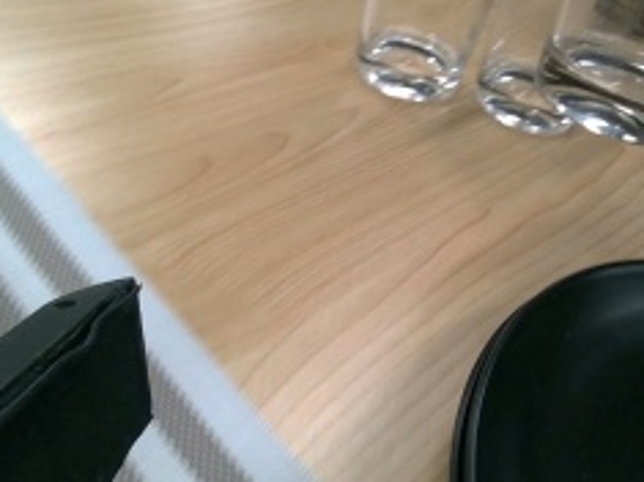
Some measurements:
**Question:** the depth at the spot at pixel column 505, row 239, in m?
**Answer:** The depth is 0.265 m.

**Question:** The spot at pixel column 464, row 264 and the spot at pixel column 61, row 302: which is further from the camera?
**Answer:** the spot at pixel column 464, row 264

**Question:** what is distance of the spot at pixel column 168, row 398 to the camera
Report lengths in m.
**Answer:** About 0.185 m.

**Question:** From the camera's viewpoint, is the spot at pixel column 376, row 286 closer in than the spot at pixel column 17, row 45?
**Answer:** yes

**Question:** Work out how far the spot at pixel column 505, row 239 is from the spot at pixel column 17, row 45. Report lengths in m.
**Answer:** Roughly 0.256 m.

**Question:** Between the spot at pixel column 376, row 286 and the spot at pixel column 61, row 302, how far is it, in m?
**Answer:** ~0.162 m

**Question:** What distance is the spot at pixel column 39, row 182 from the camera at, in m?
**Answer:** It's roughly 0.245 m from the lens.

**Question:** The spot at pixel column 39, row 182 from the spot at pixel column 168, row 398, distance, in m?
**Answer:** Around 0.112 m, point to point.

